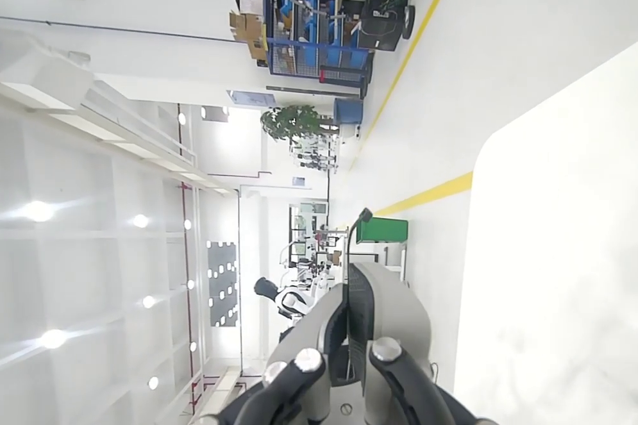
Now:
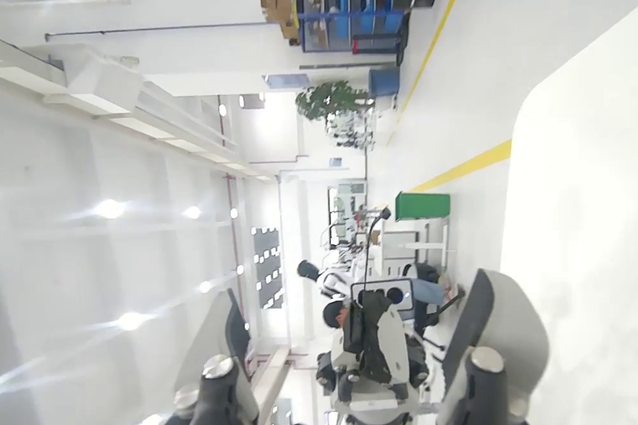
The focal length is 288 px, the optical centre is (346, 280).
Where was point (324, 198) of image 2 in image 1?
[285, 215]
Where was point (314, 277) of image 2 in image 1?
[272, 295]
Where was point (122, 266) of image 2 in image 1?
[47, 276]
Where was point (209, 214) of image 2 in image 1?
[159, 224]
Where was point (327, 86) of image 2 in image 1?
[294, 108]
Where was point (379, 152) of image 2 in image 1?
[342, 175]
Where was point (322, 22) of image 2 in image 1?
[290, 49]
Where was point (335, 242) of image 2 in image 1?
[294, 260]
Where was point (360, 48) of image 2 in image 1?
[326, 77]
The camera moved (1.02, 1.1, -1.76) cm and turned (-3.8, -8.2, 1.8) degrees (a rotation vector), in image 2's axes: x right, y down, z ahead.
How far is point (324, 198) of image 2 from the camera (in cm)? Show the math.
In image 1: (285, 215)
Lens distortion: small
Corrected for the turn = (285, 215) rotated by (3.8, 8.2, -1.8) degrees = (324, 197)
Parallax in y = 197 - 198 = -1 px, too small to triangulate
Depth ≈ 754.9 cm
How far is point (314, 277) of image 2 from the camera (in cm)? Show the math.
In image 1: (272, 295)
Lens distortion: small
Corrected for the turn = (272, 295) rotated by (3.8, 8.2, -1.8) degrees = (315, 277)
Parallax in x = 315 - 314 = 1 px, too small to triangulate
Depth ≈ 298.4 cm
